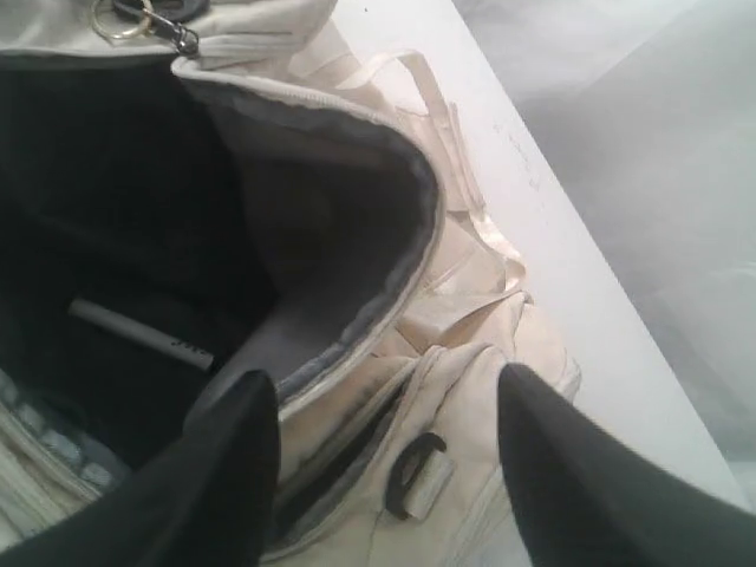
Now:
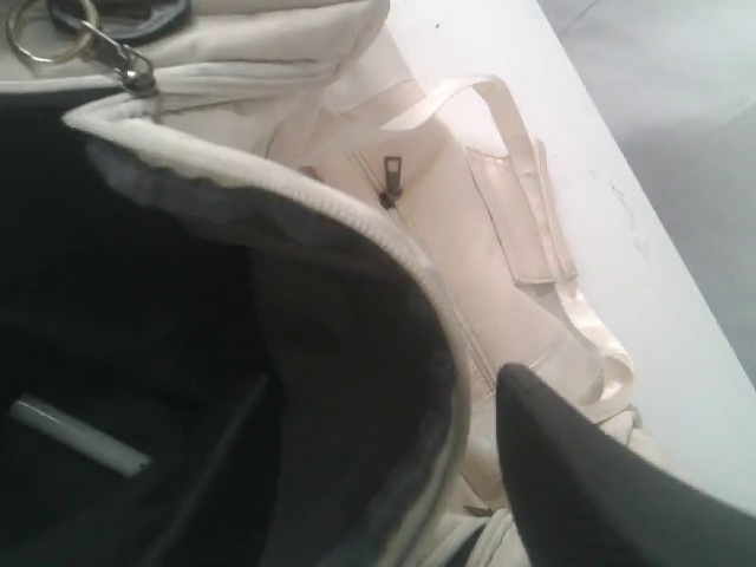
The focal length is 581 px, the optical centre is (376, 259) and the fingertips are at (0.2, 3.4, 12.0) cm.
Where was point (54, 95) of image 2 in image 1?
[129, 60]
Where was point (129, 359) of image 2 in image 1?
[157, 267]
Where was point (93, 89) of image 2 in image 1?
[157, 54]
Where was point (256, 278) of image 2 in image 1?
[250, 202]
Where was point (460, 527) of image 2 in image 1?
[406, 365]
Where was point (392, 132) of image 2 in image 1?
[341, 93]
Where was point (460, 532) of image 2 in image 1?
[406, 368]
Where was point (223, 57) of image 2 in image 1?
[235, 30]
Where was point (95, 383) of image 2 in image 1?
[132, 287]
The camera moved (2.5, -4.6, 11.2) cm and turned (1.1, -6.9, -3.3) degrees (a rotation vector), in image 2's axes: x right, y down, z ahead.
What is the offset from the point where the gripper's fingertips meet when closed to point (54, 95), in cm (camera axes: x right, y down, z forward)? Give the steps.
Same point in image 1: (129, 60)
Lens distortion: small
Corrected for the turn = (129, 60) rotated by (-1.1, 6.9, 3.3) degrees = (220, 69)
Disparity in x = 220 − 54 = 166 px
Pixels from centre = 220 − 376 = -156 px
Depth = (focal length × move right − pixels from centre × move ahead) ÷ disparity = (581 × 2.5 − (-156) × 11.2) ÷ 166 = (1452.5 − (-1747.2)) ÷ 166 = 3199.7 ÷ 166 = 19.3 cm
Right of the camera ≈ -10.5 cm
Down from the camera ≈ -5.4 cm
From the fingertips = (right, down, depth) − fingertips = (-10.5, -5.4, 19.3) − (0.2, 3.4, 12.0) = (-10.7, -8.8, 7.3) cm
If I closed now, would that point be between the fingertips? no
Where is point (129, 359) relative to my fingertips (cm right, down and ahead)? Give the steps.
Same point in image 1: (157, 267)
Lens distortion: small
Corrected for the turn = (157, 267) rotated by (-1.1, 6.9, 3.3) degrees = (233, 267)
Disparity in x = 233 − 129 = 104 px
Pixels from centre = 233 − 376 = -143 px
Depth = (focal length × move right − pixels from centre × move ahead) ÷ disparity = (581 × 2.5 − (-143) × 11.2) ÷ 104 = (1452.5 − (-1601.6)) ÷ 104 = 3054.1 ÷ 104 = 29.4 cm
Right of the camera ≈ -12.3 cm
Down from the camera ≈ 5.0 cm
From the fingertips = (right, down, depth) − fingertips = (-12.3, 5.0, 29.4) − (0.2, 3.4, 12.0) = (-12.5, 1.6, 17.4) cm
If I closed now, would that point be between the fingertips? no
